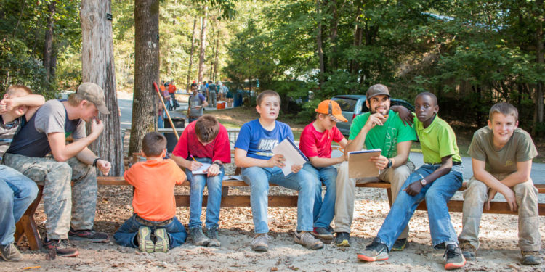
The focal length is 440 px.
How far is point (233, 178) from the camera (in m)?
4.488
